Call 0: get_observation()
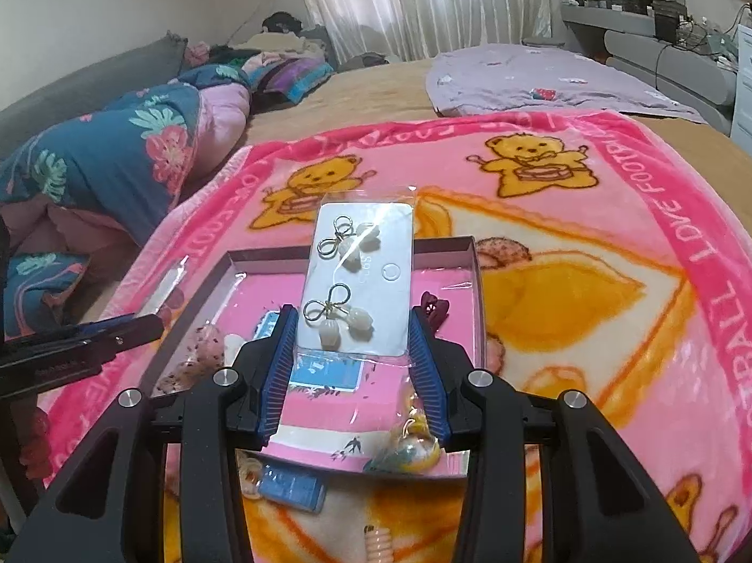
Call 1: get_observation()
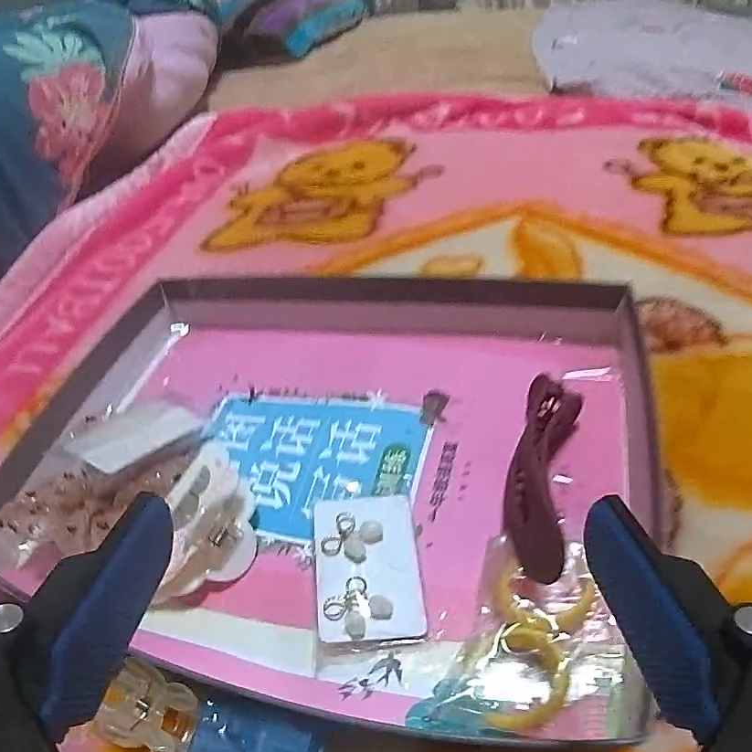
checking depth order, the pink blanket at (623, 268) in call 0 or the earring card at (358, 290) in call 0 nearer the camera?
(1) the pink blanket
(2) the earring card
(2) the earring card

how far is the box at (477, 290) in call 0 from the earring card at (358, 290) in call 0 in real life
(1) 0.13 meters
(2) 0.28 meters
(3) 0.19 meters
(3) 0.19 meters

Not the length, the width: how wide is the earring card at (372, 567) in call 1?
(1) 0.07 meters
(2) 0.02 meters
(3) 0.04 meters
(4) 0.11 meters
(3) 0.04 meters

